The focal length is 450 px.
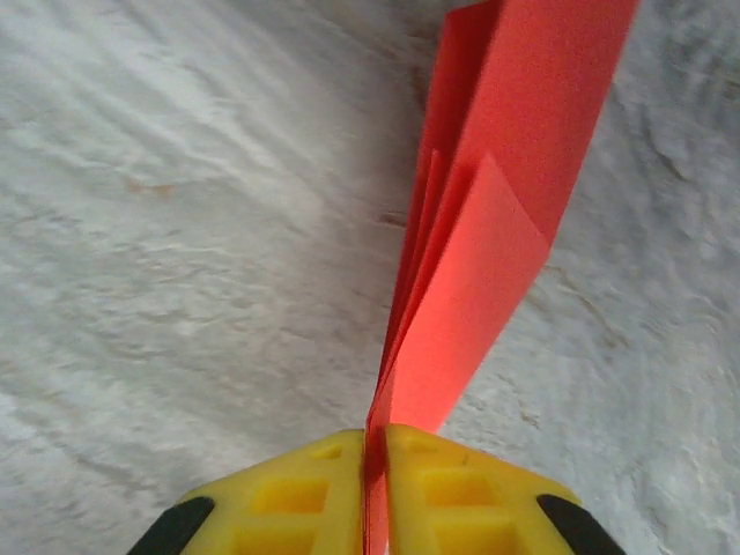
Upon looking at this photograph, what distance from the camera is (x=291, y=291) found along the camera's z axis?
0.14m

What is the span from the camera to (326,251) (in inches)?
5.56

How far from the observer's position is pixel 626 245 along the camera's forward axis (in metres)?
0.19

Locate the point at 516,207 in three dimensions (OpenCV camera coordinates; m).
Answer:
(0.050, -0.024, 0.156)

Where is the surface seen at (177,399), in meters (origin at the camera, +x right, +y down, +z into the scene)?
(-0.056, 0.035, 0.129)

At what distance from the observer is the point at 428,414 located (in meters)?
0.15

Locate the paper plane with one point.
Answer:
(497, 220)

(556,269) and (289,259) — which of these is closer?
(289,259)

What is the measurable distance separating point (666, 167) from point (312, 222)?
15.7 cm

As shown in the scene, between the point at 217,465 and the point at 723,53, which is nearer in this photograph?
the point at 217,465

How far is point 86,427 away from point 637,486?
0.22 meters

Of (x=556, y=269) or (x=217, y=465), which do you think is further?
(x=556, y=269)

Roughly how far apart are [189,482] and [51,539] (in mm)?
36

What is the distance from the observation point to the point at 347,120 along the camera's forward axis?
0.14 m

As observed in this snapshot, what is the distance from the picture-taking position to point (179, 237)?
0.13 m

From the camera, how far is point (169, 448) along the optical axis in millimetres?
129

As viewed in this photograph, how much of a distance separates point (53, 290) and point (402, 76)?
11.9 cm

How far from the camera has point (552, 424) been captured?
0.593 feet
